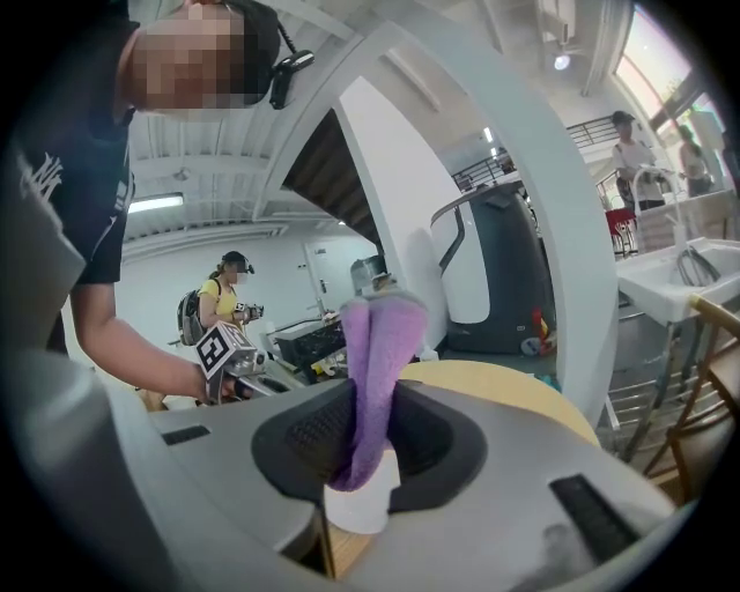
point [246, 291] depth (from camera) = 9.2 ft
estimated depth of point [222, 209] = 7.3 ft
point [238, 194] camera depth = 6.8 ft
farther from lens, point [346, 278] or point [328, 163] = point [346, 278]
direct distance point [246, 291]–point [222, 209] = 4.8 ft
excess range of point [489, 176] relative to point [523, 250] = 11.4 ft
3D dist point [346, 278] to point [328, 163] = 8.9 ft
